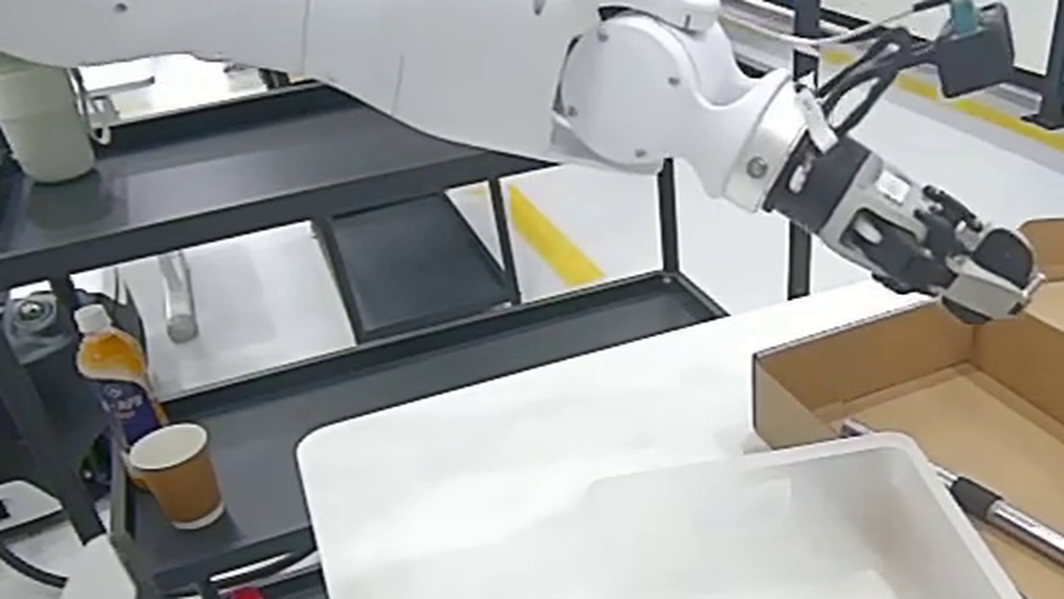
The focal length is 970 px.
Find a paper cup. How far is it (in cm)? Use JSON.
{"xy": [175, 461], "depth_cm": 107.6}
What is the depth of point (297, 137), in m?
1.041
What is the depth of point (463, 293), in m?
2.070
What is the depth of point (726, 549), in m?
0.593
